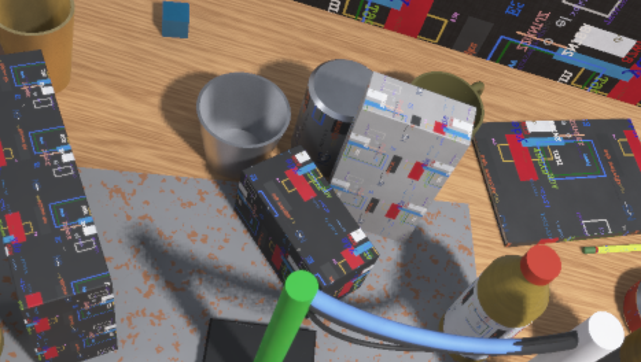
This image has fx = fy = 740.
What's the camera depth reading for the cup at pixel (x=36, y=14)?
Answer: About 73.5 cm.
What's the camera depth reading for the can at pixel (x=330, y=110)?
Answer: About 68.3 cm.
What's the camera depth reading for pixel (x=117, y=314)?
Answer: About 66.5 cm.
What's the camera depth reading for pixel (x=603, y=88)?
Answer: About 109.7 cm.
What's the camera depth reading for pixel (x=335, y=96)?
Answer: About 69.2 cm.
